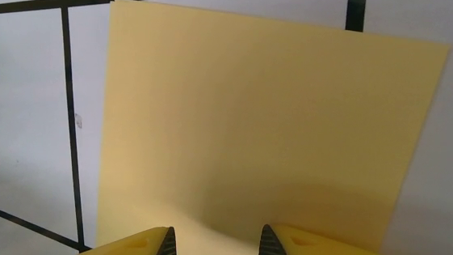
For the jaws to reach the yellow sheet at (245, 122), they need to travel 0.3 inches right, 1.3 inches up and 0.5 inches forward.
